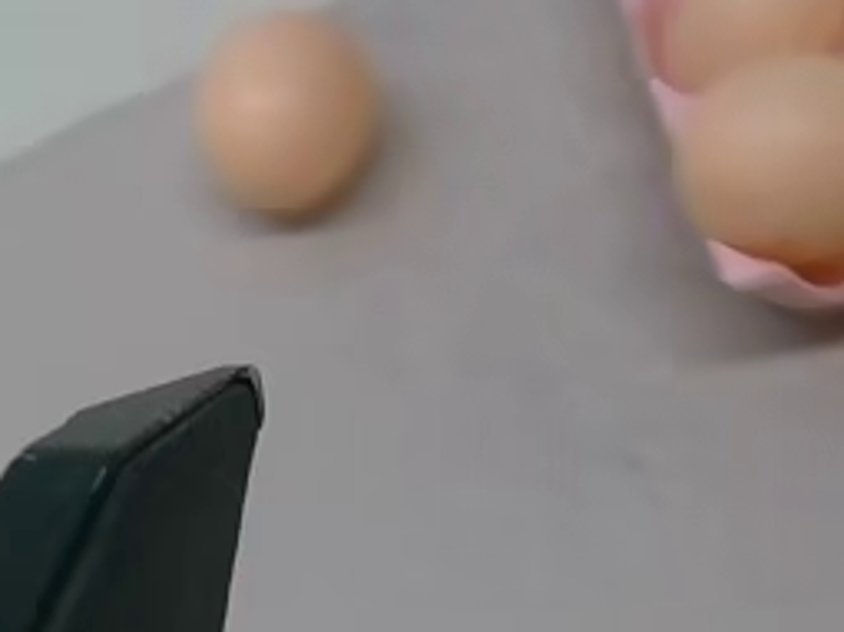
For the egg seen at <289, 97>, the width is 1.5 inches.
